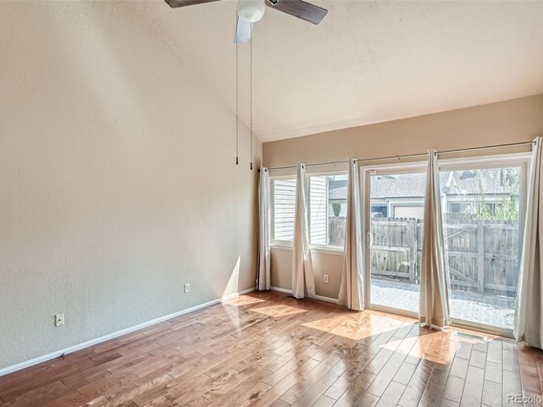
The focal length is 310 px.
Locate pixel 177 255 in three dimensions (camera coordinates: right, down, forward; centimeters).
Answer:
(-125, 69, 409)

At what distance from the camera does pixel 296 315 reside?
13.7ft

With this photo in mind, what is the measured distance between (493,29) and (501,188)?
5.63 feet

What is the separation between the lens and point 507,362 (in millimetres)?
2938

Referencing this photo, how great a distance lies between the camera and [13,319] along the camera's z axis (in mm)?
2710

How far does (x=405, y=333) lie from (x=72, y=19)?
4868 mm

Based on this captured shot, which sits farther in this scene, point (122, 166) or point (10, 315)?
point (122, 166)

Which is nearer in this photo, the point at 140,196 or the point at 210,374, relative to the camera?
the point at 210,374

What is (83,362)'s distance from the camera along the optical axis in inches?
113

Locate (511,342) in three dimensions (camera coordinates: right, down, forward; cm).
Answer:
(253, 147, 337)

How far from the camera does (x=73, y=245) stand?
309 cm

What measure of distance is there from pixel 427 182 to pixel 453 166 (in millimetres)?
367

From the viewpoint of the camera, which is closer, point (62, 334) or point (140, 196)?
point (62, 334)

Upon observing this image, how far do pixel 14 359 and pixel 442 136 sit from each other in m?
5.02

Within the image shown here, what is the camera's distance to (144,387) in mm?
2489

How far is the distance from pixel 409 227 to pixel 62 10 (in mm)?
4607

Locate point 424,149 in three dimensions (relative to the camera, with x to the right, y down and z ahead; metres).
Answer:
(1.91, -0.68, 3.96)

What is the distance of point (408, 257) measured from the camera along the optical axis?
165 inches

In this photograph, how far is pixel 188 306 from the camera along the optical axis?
4.24m

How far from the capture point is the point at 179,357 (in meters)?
2.99

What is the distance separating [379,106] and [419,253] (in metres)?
1.97
